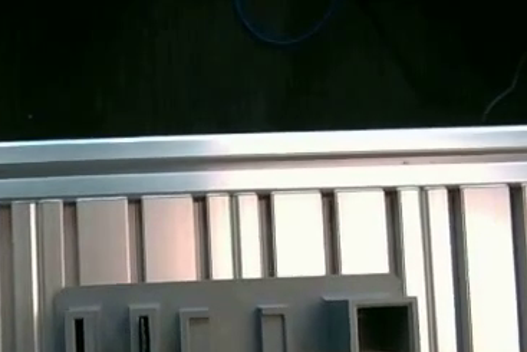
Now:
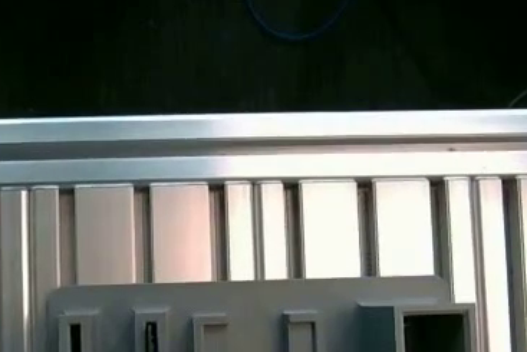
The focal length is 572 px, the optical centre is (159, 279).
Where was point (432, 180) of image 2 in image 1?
[387, 190]
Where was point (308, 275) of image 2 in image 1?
[279, 273]
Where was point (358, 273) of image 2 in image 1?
[323, 272]
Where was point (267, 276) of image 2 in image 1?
[244, 275]
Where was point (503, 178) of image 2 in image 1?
[448, 188]
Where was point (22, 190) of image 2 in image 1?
[31, 203]
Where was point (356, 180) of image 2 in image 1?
[321, 191]
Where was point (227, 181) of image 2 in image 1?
[208, 193]
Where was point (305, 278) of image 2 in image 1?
[276, 276]
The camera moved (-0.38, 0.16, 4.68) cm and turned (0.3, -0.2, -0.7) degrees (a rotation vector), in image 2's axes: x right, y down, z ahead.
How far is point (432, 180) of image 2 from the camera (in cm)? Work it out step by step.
Same point in image 1: (387, 190)
Lens distortion: small
Without the rotation = (387, 190) rotated by (-0.3, 0.2, 0.7) degrees = (390, 196)
Disparity in x = 390 - 432 = -42 px
Pixels from centre = 390 - 159 = 231 px
Depth = (focal length · move right - pixels from centre · move ahead) / disparity = (572 · (-0.38) - 231 · 4.68) / (-42) = (-217.36 - 1081.08) / (-42) = -1298.44 / (-42) = 30.9 cm
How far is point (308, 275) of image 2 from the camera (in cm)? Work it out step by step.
Same point in image 1: (279, 273)
Lens distortion: small
Without the rotation = (279, 273) rotated by (-0.3, 0.2, 0.7) degrees = (281, 277)
Disparity in x = 281 - 308 = -27 px
Pixels from centre = 281 - 159 = 122 px
Depth = (focal length · move right - pixels from centre · move ahead) / disparity = (572 · (-0.38) - 122 · 4.68) / (-27) = (-217.36 - 570.96) / (-27) = -788.32 / (-27) = 29.2 cm
